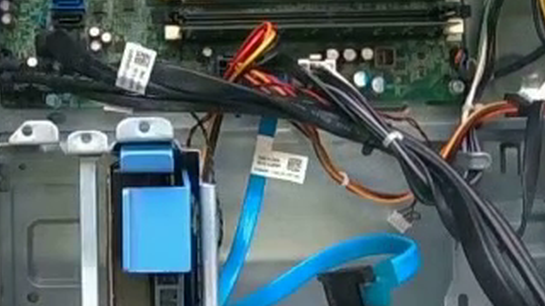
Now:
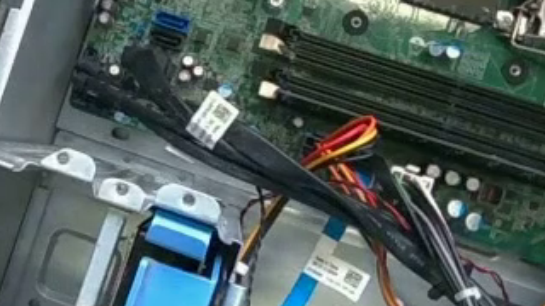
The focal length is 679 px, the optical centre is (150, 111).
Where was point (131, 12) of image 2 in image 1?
[29, 6]
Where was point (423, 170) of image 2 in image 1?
[324, 56]
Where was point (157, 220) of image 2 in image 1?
[124, 153]
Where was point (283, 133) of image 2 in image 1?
[197, 66]
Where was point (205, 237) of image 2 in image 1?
[168, 152]
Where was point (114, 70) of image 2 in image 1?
[32, 62]
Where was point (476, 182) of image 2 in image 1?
[369, 51]
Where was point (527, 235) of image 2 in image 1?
[424, 81]
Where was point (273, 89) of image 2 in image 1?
[176, 30]
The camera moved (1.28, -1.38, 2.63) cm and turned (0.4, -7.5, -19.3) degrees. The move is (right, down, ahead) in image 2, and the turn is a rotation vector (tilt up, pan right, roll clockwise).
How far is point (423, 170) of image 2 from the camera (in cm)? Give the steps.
Same point in image 1: (324, 56)
Lens distortion: small
Without the rotation = (324, 56) rotated by (-0.4, 7.5, 19.3) degrees = (429, 137)
Shift in y = 137 - 170 = -33 px
Pixels from centre = 137 - 111 = 26 px
Depth = (focal length * move down - pixels from centre * move ahead) / shift = (679 * (-1.38) - 26 * 2.63) / (-33) = (-937.02 - 68.38) / (-33) = -1005.4 / (-33) = 30.5 cm
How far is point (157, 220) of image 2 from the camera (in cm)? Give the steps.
Same point in image 1: (124, 153)
Lens distortion: small
Without the rotation = (124, 153) rotated by (-0.4, 7.5, 19.3) degrees = (198, 162)
Shift in y = 162 - 220 = -58 px
Pixels from centre = 162 - 111 = 51 px
Depth = (focal length * move down - pixels from centre * move ahead) / shift = (679 * (-1.38) - 51 * 2.63) / (-58) = (-937.02 - 134.13) / (-58) = -1071.15 / (-58) = 18.5 cm
